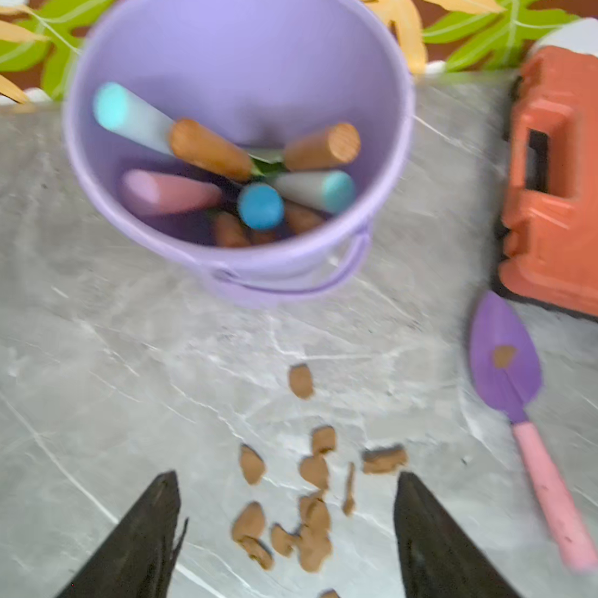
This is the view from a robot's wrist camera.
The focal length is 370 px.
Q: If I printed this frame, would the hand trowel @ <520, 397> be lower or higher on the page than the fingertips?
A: higher
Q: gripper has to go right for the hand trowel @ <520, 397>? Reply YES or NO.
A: YES
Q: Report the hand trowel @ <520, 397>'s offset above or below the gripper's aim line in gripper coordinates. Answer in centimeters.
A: 14.8 centimeters down
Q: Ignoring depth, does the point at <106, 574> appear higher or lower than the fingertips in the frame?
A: lower
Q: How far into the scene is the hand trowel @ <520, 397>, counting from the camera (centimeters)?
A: 33.9 centimeters
